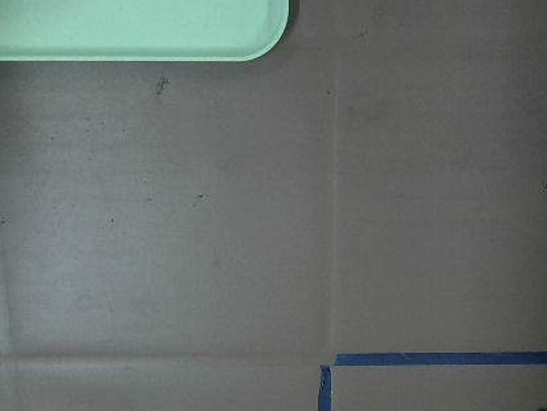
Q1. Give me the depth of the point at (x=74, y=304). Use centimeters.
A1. 46.3 cm from the camera.

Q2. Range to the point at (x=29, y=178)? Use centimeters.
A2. 44.4 cm or so.

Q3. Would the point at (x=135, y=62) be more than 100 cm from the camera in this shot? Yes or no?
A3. no

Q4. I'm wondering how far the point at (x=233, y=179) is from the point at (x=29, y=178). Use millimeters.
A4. I get 145 mm.

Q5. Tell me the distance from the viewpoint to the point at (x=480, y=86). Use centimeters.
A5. Maybe 42.1 cm.

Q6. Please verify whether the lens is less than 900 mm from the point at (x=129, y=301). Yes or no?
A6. yes

